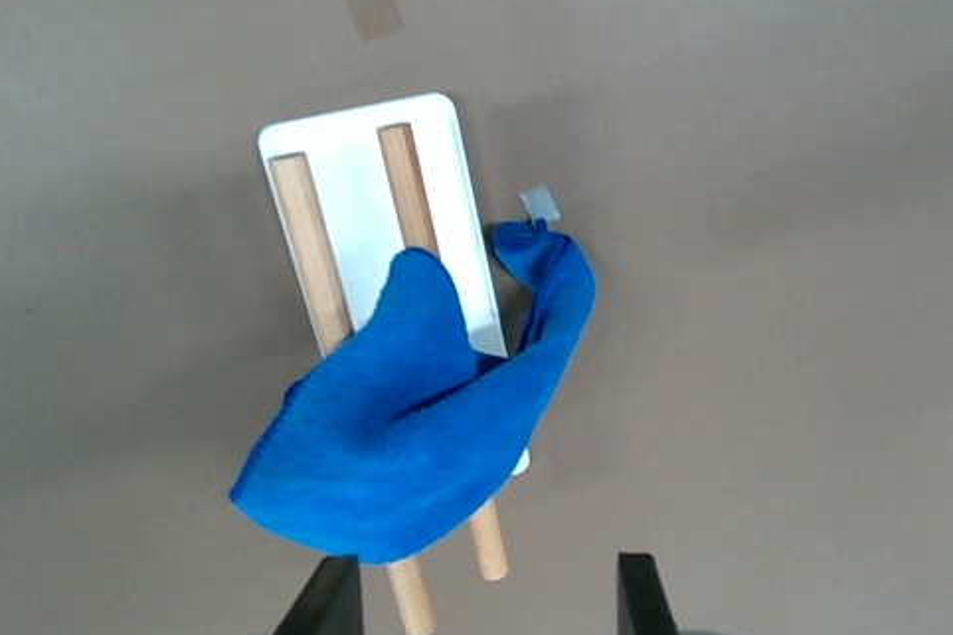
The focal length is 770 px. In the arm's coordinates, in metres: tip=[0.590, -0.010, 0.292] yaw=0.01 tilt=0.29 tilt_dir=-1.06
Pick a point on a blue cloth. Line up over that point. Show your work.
Blue cloth: at (410, 426)
Where the gripper would land: (452, 298)
Offset right in the image ≈ -0.021 m
Offset up in the image ≈ -0.042 m
Image right, in the arm's axes = (cos(yaw), sin(yaw)) = (cos(0.01), sin(0.01)) = (1.000, 0.010)
Image up, in the arm's axes = (-sin(yaw), cos(yaw)) = (-0.010, 1.000)
Move = offset right · image right + offset up · image up = -0.021 · (1.000, 0.010) + (-0.042) · (-0.010, 1.000) = (-0.021, -0.042) m
Target = tip + move = (0.590, -0.010) + (-0.021, -0.042) = (0.569, -0.052) m
Length of the move = √((-0.021)² + (-0.042)²) = 0.047 m
Lined up before moving (within 0.02 m)? 0.047 ≥ 0.02, so no
